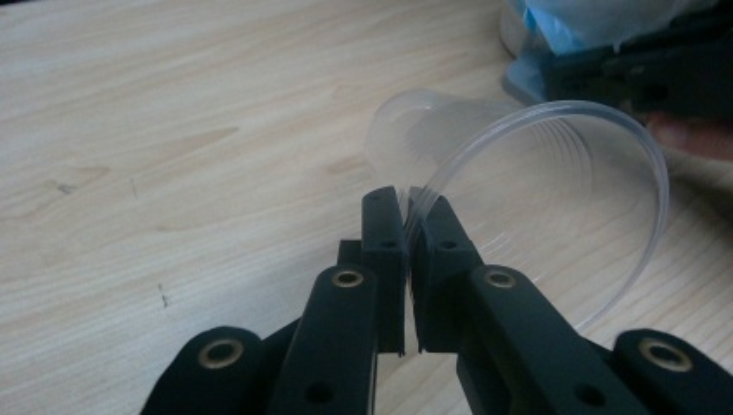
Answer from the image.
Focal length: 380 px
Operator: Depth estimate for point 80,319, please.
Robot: About 0.159 m.
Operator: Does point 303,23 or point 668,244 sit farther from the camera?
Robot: Point 303,23.
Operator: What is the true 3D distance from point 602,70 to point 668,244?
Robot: About 0.098 m.
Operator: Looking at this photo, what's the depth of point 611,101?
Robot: About 0.195 m.
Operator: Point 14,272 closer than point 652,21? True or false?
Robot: True.
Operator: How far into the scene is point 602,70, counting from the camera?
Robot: About 0.194 m.
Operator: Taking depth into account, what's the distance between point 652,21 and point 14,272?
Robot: About 0.337 m.
